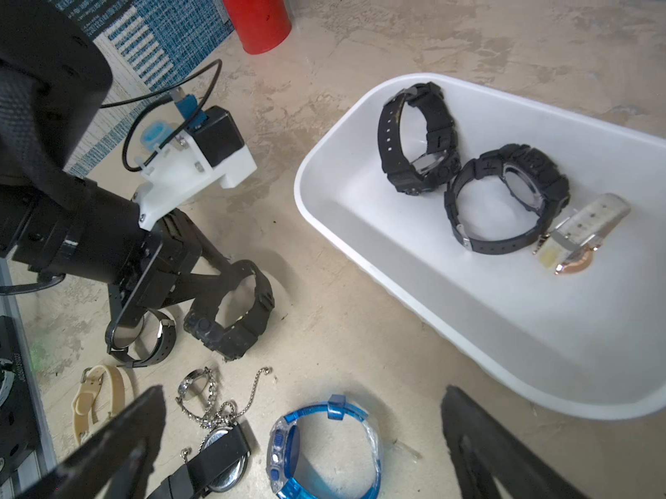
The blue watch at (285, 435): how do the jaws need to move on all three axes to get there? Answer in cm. 1.4 cm left, 10.6 cm down and 5.6 cm forward
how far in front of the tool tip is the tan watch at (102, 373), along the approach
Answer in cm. 14.6 cm
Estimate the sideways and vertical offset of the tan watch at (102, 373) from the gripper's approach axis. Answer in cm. 21.6 cm left and 15.6 cm down
